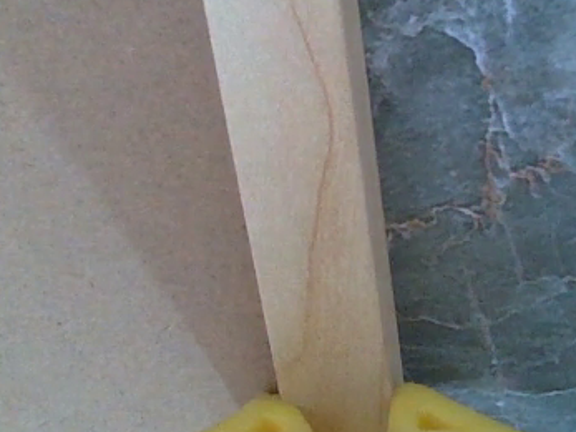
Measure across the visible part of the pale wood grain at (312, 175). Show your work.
Real span ~ 1.7 cm
Edge pixels: (240, 189), (376, 164)
Span in pixels = sqrt((376 - 240)**2 + (189 - 164)**2) = 138 px
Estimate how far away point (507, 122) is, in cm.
8.6
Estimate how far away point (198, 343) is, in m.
0.10
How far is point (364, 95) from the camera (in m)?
0.08
